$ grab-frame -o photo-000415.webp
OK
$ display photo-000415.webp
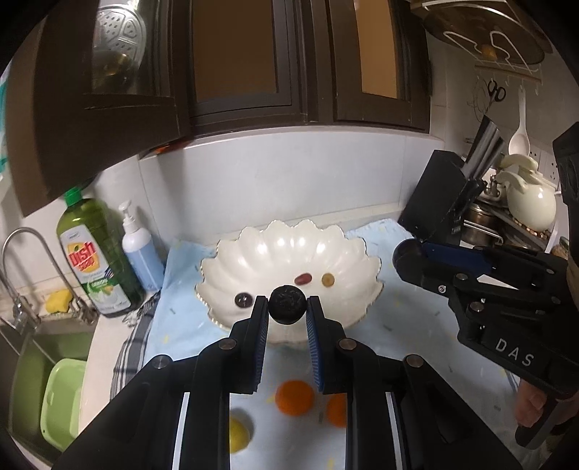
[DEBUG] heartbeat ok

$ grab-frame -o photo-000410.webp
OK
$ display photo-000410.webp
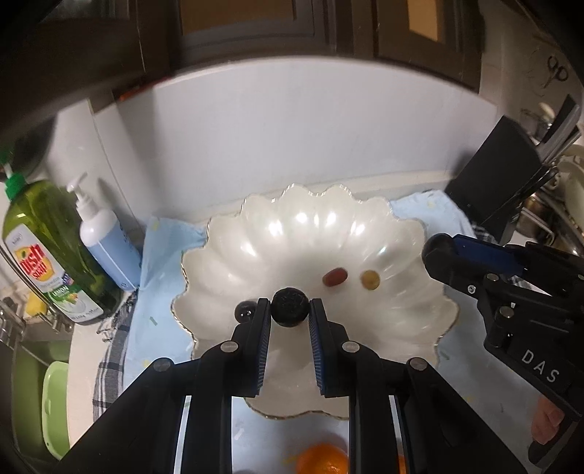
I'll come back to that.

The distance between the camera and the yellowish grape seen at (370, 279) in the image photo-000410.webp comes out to 0.25 m.
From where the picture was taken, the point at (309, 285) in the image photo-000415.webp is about 0.38 m away.
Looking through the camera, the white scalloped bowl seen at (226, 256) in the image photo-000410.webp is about 0.27 m away.
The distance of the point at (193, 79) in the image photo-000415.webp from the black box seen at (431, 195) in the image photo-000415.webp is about 0.61 m.
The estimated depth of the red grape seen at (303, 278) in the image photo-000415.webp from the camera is 0.38 m.
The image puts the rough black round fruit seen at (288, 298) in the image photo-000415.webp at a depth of 0.12 m.
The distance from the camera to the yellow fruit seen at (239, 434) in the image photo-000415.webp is 0.16 m.
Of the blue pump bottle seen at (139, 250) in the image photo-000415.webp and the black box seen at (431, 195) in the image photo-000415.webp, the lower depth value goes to the blue pump bottle.
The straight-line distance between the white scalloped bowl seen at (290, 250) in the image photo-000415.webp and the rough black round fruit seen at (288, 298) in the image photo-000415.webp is 0.32 m.
